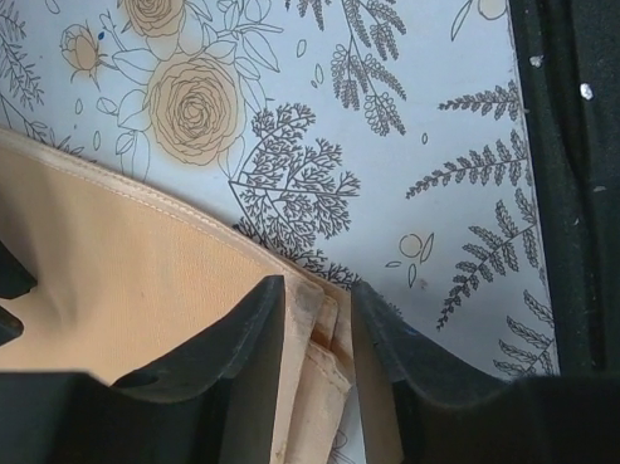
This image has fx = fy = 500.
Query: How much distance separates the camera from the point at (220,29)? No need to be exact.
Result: 17 centimetres.
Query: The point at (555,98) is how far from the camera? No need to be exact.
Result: 13 centimetres.
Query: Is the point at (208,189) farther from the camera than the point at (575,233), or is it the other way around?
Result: The point at (208,189).
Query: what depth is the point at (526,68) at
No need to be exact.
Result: 13 centimetres.
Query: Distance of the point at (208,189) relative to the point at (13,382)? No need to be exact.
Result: 15 centimetres.
